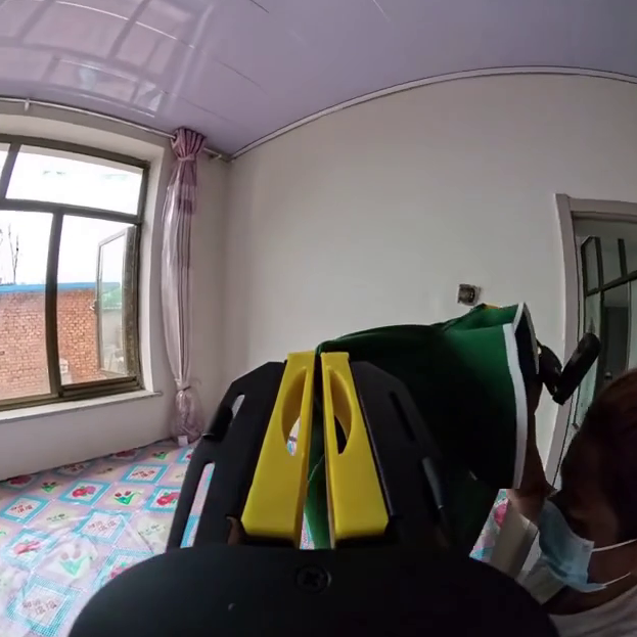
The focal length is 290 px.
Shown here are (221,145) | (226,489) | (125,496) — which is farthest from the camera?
(221,145)

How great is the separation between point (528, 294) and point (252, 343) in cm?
180.7

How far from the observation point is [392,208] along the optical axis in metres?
1.53

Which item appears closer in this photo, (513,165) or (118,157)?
(513,165)

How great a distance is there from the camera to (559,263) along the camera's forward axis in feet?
3.44

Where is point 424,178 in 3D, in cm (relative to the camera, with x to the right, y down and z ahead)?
(57.0, -77.9, 142.5)

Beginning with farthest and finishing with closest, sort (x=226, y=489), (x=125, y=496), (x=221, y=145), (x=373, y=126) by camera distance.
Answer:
(x=221, y=145), (x=373, y=126), (x=125, y=496), (x=226, y=489)

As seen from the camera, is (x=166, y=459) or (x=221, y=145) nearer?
(x=166, y=459)

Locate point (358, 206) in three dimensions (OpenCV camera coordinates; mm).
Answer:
(232, -671, 1644)

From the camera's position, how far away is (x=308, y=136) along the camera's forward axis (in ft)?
6.08

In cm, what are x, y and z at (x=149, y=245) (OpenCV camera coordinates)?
(-122.3, -55.9, 187.7)

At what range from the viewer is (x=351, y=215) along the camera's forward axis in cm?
167.1

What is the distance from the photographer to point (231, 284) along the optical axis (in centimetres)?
224.9

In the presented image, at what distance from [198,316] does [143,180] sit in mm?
1220

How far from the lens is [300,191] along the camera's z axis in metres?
1.88

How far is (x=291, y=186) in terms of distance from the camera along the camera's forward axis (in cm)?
191.7

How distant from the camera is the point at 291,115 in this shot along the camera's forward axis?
180.0cm

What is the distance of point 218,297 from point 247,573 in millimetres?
2372

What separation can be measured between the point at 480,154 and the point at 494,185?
0.20 meters

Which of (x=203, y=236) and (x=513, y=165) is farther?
(x=203, y=236)

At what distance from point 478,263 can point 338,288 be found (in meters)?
0.80

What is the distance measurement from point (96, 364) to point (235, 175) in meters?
1.86

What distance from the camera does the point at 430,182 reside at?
1.41 meters
